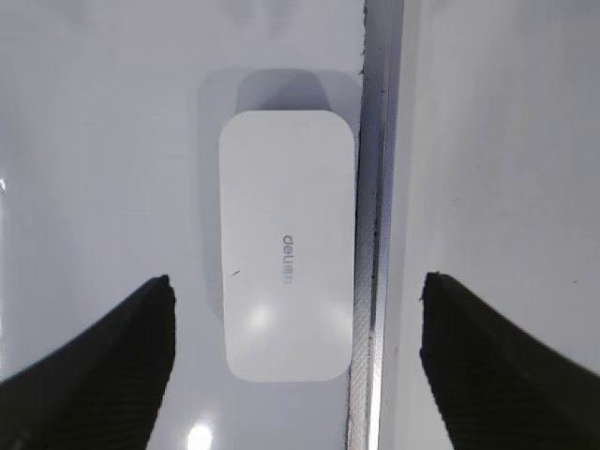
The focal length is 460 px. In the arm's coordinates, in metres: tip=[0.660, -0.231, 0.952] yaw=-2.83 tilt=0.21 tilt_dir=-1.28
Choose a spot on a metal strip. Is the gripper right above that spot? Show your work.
Metal strip: at (382, 13)
Spot straight below the gripper: (292, 214)
Gap right in the image ≈ 0.043 m
Gap up in the image ≈ 0.095 m
Image right, in the arm's axes = (cos(yaw), sin(yaw)) = (cos(-2.83), sin(-2.83)) = (-0.952, -0.307)
Image up, in the arm's axes = (-sin(yaw), cos(yaw)) = (0.307, -0.952)
Move = gap right × image right + gap up × image up = 0.043 × (-0.952, -0.307) + 0.095 × (0.307, -0.952) = (-0.012, -0.104) m
Goal = tip + move = (0.660, -0.231) + (-0.012, -0.104) = (0.648, -0.335) m
Length of the move = √((-0.012)² + (-0.104)²) = 0.105 m
Lined up (within 0.02 m)? 0.105 ≥ 0.02, so no
